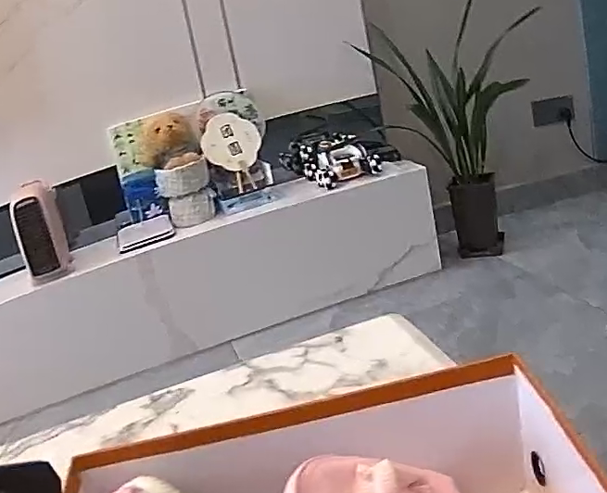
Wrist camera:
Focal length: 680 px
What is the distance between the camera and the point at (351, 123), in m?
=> About 2.017 metres
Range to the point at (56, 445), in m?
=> About 0.668 metres
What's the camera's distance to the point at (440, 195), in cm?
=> About 209.4 centimetres
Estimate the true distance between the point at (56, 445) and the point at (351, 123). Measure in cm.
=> About 151.1 centimetres
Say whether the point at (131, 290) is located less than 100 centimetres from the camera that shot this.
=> No
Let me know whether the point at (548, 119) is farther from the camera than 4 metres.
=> No
